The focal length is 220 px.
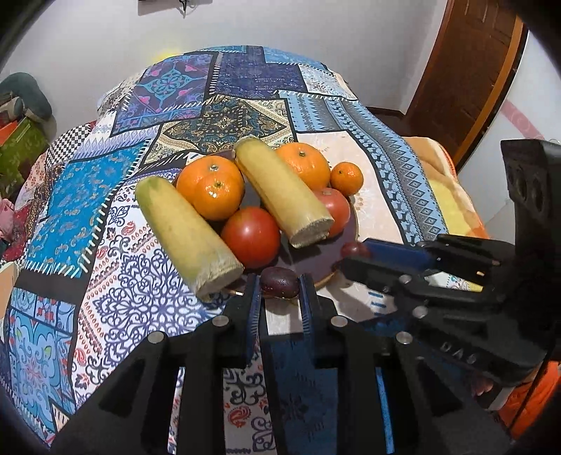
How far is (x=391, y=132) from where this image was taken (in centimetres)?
31.8

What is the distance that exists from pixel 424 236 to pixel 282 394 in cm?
23.2

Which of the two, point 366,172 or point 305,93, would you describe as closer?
point 366,172

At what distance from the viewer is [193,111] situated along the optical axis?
0.33 metres

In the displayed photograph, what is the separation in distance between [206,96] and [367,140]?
0.31m

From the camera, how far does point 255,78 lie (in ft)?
1.29

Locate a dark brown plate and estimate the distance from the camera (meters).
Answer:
(316, 261), 0.186 meters

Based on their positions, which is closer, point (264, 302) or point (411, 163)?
point (264, 302)

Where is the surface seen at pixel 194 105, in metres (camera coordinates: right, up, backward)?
(-0.165, 0.229, -0.341)

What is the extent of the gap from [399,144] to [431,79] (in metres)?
1.99

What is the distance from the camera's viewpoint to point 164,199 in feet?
0.47

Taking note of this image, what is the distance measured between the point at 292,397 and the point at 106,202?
0.27m

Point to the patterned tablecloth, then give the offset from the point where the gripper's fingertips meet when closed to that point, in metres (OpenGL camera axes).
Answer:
(116, 280), offset (-0.150, -0.015, -0.018)

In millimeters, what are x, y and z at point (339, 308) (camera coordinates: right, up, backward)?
(48, -70, -169)

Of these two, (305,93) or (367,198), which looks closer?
(367,198)

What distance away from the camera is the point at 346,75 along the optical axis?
4.398 ft

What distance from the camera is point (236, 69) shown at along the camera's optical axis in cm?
39.5

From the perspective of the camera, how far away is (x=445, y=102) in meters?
1.27

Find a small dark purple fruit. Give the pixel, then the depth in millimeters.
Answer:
[279,281], 121 millimeters

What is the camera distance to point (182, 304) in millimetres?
147

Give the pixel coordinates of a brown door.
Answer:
(466, 70)
